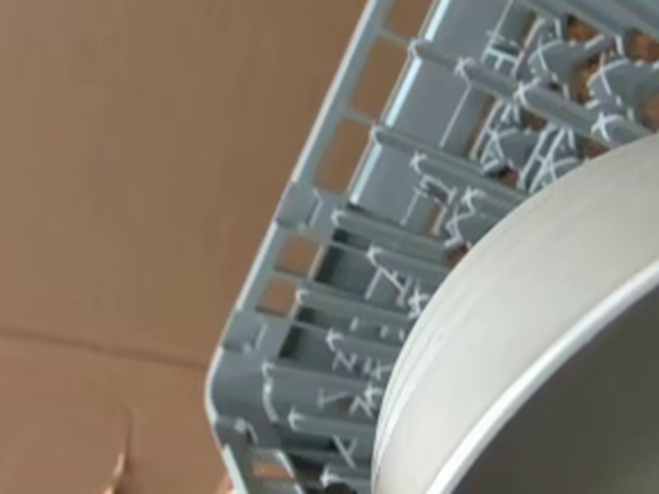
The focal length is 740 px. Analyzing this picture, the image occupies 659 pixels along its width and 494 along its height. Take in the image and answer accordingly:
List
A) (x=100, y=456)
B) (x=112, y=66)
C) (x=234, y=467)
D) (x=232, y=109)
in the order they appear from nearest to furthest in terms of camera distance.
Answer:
(x=234, y=467) → (x=112, y=66) → (x=232, y=109) → (x=100, y=456)

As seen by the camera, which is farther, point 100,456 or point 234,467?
point 100,456

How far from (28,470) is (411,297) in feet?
1.063

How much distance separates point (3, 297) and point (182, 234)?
127 millimetres

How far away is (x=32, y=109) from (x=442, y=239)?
10.69 inches

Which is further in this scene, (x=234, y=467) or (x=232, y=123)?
(x=232, y=123)

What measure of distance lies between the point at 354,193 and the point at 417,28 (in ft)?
0.365

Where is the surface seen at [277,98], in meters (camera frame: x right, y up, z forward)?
(-0.036, 0.106, 0.533)

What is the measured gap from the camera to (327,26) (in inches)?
20.71

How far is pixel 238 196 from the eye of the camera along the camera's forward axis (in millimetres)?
550

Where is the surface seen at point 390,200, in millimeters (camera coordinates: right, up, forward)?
(41, 30, 486)

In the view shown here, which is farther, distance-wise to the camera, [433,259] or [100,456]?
[100,456]

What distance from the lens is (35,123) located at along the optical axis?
0.481 m

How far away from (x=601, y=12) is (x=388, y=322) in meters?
0.229

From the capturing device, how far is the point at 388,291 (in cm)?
49.7

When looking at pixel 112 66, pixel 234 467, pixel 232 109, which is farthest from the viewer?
pixel 232 109

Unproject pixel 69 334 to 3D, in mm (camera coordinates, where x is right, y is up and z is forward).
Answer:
(-186, -63, 540)

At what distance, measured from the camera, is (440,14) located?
45.3cm

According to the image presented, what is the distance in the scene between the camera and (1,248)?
50.0 centimetres

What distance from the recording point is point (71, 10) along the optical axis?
1.525ft

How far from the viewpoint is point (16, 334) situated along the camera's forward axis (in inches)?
20.66

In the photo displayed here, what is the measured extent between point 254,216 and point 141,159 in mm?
93

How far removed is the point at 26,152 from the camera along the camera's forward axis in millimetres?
485
